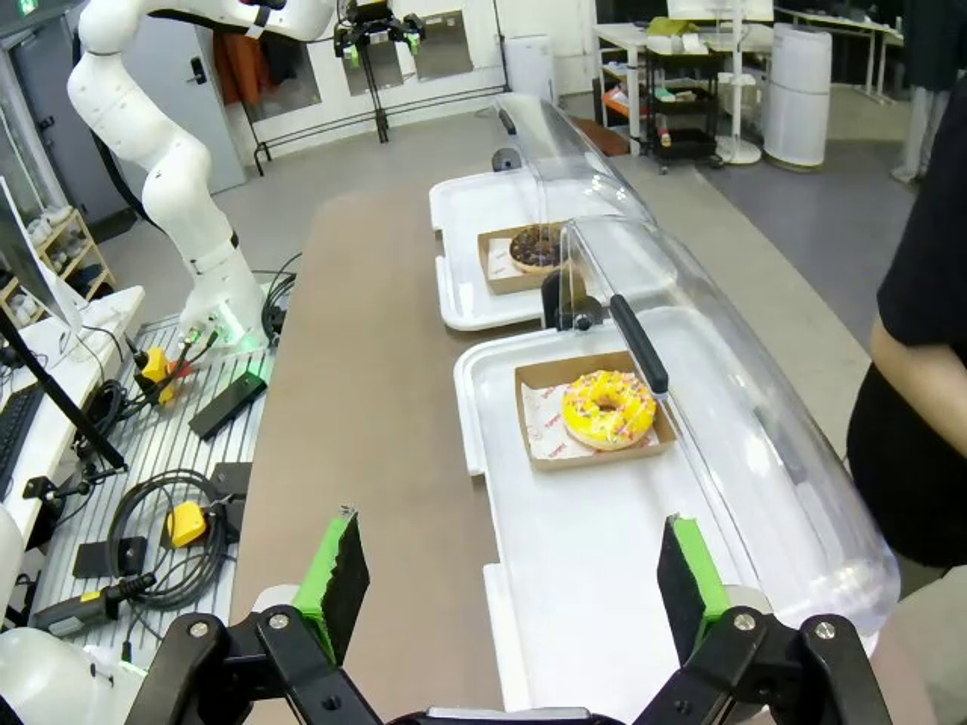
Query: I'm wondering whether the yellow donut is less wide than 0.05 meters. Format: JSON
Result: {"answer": false}
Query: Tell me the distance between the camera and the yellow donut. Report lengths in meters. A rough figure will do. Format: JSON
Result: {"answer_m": 0.54}
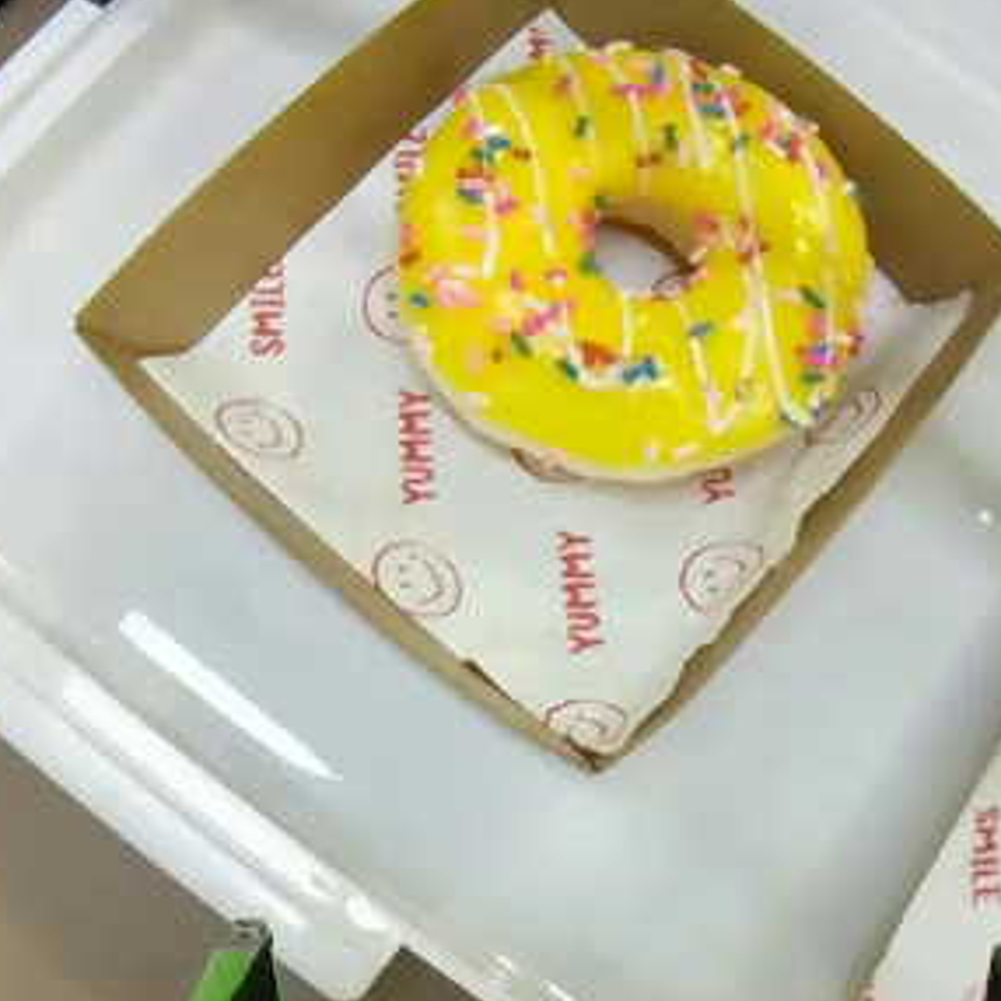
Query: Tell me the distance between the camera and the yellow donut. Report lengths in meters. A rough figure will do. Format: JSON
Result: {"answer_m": 0.23}
